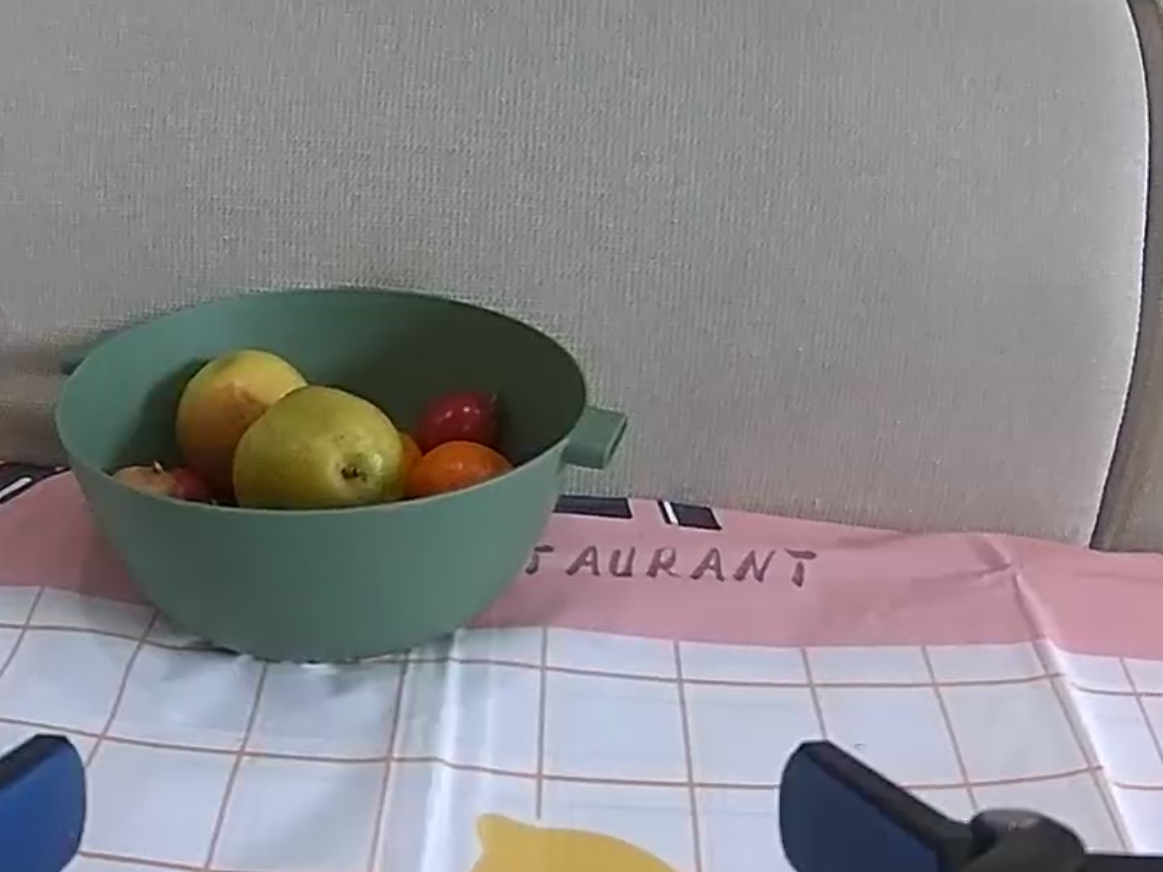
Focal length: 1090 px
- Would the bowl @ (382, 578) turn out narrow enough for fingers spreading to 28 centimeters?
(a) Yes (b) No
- a
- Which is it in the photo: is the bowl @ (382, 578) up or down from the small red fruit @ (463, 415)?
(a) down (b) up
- a
